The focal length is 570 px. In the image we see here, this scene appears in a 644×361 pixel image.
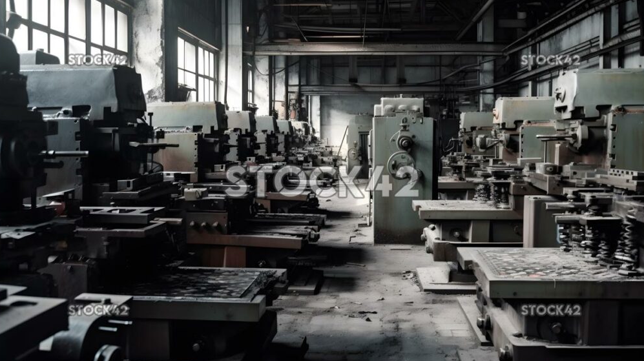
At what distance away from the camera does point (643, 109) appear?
3263 millimetres

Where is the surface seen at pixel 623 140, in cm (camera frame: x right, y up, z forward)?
(169, 22, 320)

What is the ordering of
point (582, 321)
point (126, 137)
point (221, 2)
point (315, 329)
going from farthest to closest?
point (221, 2) → point (315, 329) → point (126, 137) → point (582, 321)

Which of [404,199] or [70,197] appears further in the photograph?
[404,199]

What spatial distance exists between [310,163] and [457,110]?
5.83 meters

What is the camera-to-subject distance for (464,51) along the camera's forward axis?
10216mm

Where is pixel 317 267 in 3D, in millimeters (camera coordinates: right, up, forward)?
(-43, -830, 5424)

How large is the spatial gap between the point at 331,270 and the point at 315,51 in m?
5.99

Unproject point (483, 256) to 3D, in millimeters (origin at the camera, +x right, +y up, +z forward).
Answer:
(816, -382, 2879)

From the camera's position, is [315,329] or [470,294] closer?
[315,329]

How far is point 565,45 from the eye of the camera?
10.8m

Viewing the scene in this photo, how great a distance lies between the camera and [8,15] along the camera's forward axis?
4.30m

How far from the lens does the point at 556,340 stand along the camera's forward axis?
2.31 m

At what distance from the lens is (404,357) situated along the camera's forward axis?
3.19 m

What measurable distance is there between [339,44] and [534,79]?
14.0 ft

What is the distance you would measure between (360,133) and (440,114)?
2468 mm

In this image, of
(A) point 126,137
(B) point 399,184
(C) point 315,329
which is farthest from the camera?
(B) point 399,184

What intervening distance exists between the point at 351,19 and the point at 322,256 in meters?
12.7

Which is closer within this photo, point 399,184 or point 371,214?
point 399,184

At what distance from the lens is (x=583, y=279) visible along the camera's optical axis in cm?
227

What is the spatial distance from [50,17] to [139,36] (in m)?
1.82

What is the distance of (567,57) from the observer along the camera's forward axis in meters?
9.58

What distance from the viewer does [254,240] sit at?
14.0 ft
